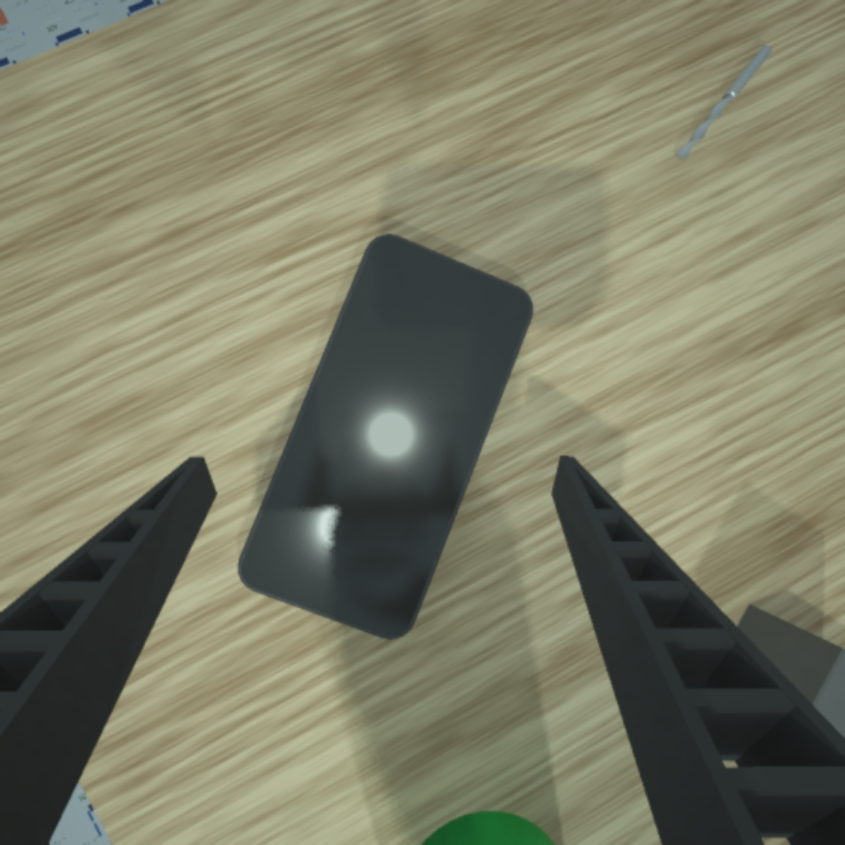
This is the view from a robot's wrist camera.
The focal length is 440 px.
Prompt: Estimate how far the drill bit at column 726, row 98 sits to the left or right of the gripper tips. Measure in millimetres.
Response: right by 148 millimetres

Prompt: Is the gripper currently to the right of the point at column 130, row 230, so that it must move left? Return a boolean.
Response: true

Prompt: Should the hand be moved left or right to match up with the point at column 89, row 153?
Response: left

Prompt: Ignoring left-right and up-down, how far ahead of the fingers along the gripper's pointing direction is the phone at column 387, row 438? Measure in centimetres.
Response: 7.3 centimetres

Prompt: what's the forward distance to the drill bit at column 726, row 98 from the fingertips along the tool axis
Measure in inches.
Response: 6.9 inches

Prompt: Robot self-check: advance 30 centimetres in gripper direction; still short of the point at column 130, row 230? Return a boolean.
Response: false

